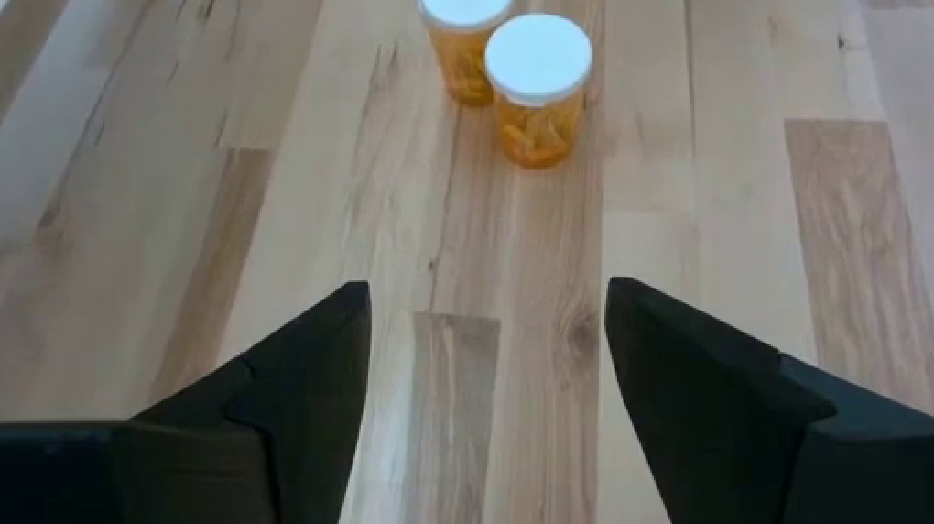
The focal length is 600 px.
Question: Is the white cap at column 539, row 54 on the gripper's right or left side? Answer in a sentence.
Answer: Aligning the TCP with the white cap at column 539, row 54 requires a shift to the right.

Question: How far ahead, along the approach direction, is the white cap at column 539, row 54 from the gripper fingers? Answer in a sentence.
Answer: Ignoring sideways offset, the white cap at column 539, row 54 is ahead of the fingertips along the gripper's axis by 16.4 cm.

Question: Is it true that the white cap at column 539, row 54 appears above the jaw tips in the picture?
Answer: Yes.

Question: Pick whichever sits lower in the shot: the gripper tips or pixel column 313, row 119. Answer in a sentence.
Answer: The gripper tips are lower in the shot.

